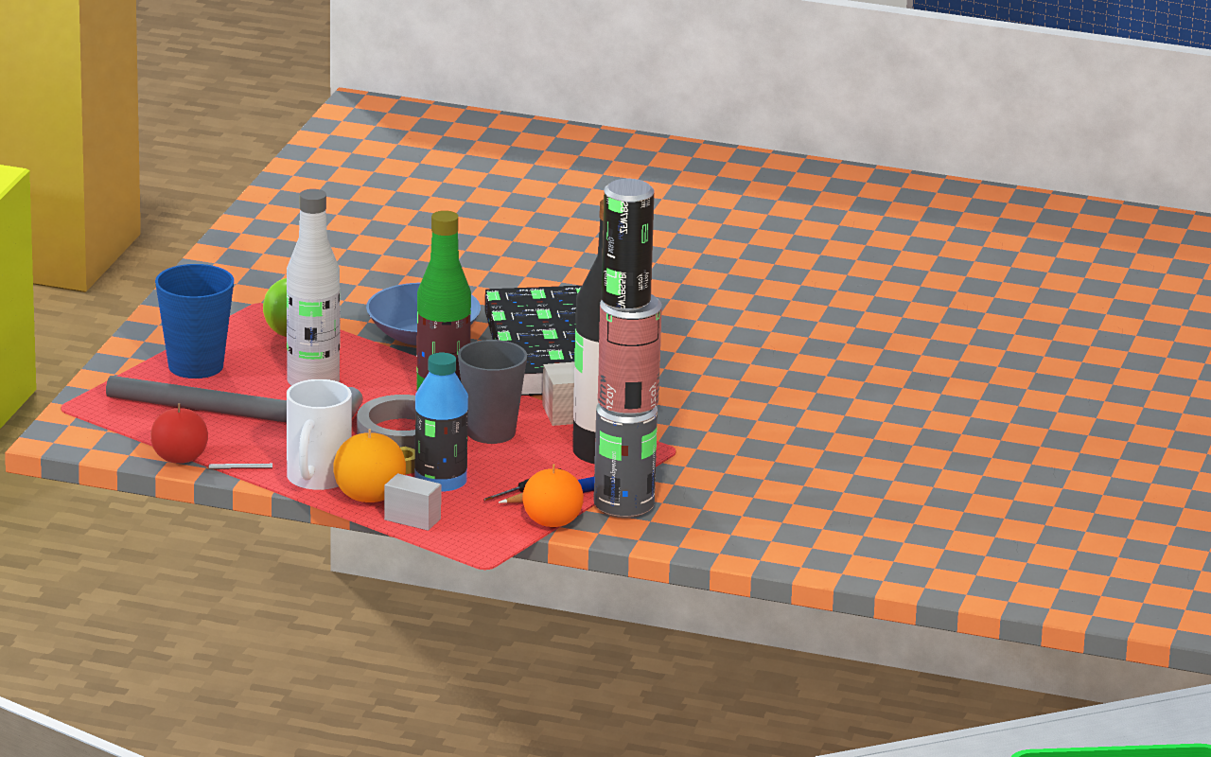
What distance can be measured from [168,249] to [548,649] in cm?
135.8

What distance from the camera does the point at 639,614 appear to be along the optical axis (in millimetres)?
6573

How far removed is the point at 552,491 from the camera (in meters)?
5.266

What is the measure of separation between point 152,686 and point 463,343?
1.083m

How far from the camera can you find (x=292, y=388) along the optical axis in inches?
211.19

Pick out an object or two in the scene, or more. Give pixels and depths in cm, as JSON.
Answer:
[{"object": "cup", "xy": [195, 317], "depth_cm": 555.3}, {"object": "can", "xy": [627, 244], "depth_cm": 518.3}]

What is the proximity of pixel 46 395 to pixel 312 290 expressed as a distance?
5.557 ft

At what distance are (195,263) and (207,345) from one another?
1.047ft

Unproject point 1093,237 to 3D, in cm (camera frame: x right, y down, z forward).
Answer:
(59.5, -17.1, 600.6)

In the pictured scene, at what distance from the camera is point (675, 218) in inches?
237.34

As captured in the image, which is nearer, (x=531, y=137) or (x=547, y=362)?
(x=547, y=362)

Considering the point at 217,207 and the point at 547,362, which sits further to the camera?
the point at 217,207

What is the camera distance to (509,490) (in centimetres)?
535.8

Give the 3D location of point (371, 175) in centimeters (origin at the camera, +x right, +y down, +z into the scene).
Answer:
(-29.1, -25.2, 612.0)

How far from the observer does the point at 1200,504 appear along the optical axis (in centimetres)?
538.9

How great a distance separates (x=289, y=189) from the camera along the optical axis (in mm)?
6076

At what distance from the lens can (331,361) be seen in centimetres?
557.2
